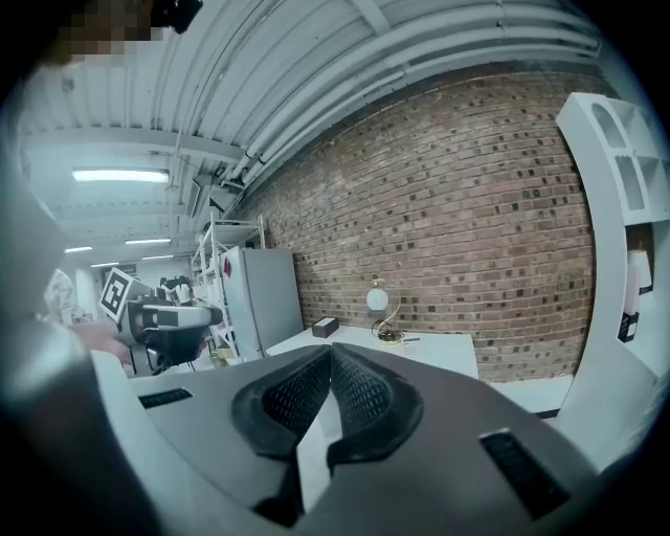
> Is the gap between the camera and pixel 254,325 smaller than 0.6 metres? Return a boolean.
false
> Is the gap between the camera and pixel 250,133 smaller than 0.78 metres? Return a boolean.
false
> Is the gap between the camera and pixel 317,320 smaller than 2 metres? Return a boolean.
true
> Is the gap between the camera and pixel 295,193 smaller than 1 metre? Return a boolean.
false
